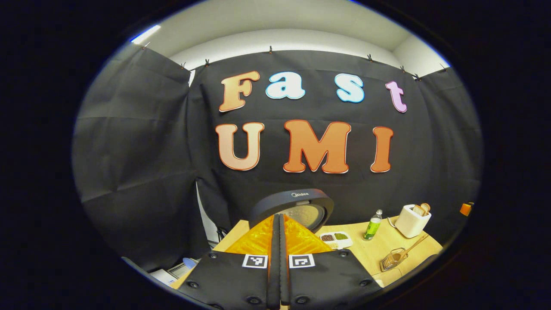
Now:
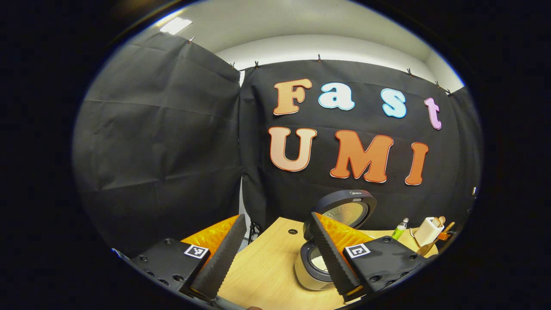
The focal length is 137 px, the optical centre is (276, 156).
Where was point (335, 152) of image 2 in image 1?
[286, 144]
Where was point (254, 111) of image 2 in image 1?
[202, 110]
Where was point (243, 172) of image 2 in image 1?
[196, 176]
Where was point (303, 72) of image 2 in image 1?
[252, 65]
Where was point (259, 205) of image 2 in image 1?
[220, 209]
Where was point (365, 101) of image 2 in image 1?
[317, 88]
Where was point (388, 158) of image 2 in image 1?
[347, 145]
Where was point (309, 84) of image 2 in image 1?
[257, 76]
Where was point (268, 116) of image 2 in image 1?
[214, 114]
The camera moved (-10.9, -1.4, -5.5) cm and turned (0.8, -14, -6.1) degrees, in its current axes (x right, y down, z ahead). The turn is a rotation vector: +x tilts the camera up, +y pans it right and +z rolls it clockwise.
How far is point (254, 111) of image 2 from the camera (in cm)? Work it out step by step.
In image 1: (202, 110)
Lens distortion: too large to triangulate
Depth: about 101.5 cm
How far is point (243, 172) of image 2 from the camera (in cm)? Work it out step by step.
In image 1: (196, 176)
Lens distortion: too large to triangulate
Depth: about 106.6 cm
